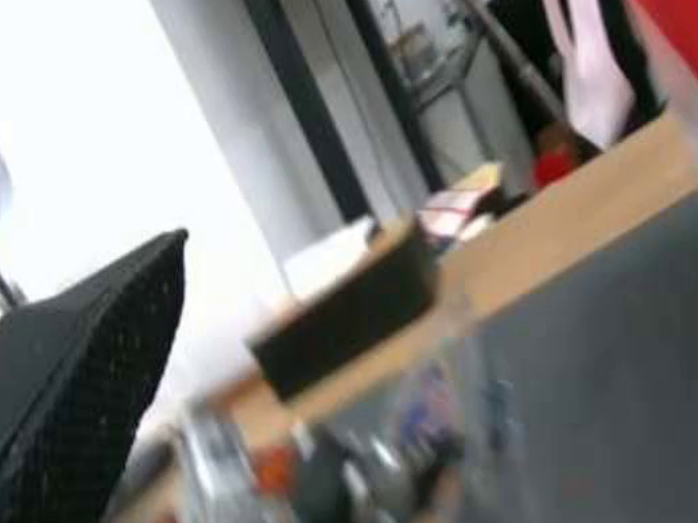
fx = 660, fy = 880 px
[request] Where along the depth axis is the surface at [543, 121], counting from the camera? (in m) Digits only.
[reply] 2.711
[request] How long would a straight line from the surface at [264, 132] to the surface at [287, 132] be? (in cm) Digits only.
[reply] 6.2
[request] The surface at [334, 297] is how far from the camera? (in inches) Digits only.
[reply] 30.6
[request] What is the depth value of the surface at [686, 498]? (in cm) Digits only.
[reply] 33.3
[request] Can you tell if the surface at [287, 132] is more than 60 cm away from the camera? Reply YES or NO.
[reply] YES
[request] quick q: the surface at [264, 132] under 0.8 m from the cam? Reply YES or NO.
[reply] NO
